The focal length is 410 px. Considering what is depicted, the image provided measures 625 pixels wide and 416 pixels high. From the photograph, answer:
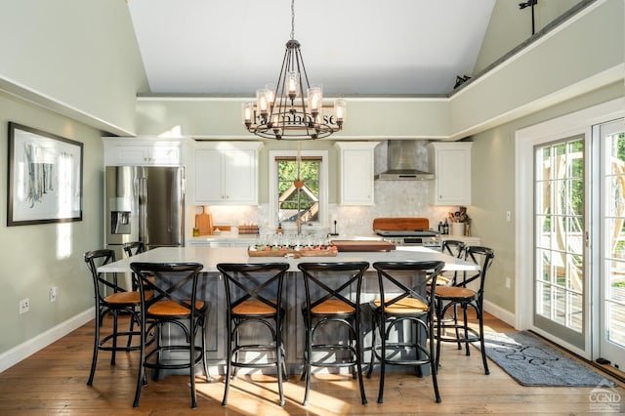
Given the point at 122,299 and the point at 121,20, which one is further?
the point at 121,20

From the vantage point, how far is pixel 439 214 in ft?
20.5

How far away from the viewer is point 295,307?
3.33 m

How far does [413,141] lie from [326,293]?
3.30 meters

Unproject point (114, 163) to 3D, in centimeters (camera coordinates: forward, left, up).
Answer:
(538, 260, 58)

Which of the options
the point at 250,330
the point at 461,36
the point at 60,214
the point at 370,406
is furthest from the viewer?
the point at 461,36

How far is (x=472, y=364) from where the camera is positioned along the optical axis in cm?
359

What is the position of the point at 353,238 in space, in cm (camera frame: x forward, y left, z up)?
(503, -50, -38)

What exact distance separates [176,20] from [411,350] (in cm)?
470

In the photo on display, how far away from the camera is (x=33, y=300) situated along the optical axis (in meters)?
3.95

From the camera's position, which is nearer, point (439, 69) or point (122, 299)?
point (122, 299)

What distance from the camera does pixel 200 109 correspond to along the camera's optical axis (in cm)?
546

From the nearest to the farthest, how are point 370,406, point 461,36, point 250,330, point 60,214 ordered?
point 370,406 → point 250,330 → point 60,214 → point 461,36

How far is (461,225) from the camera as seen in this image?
5938 millimetres

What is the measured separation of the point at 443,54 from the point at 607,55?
9.47 feet

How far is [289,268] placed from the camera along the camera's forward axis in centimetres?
308

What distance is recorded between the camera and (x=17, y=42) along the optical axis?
3033 millimetres

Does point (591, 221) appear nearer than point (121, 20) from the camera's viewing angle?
Yes

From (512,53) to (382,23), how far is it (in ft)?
5.75

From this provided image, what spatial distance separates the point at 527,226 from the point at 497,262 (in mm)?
733

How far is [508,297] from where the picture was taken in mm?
4863

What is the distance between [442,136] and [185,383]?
436 centimetres

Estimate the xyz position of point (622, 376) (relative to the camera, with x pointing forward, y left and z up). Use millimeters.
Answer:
(3268, -2474, -1344)
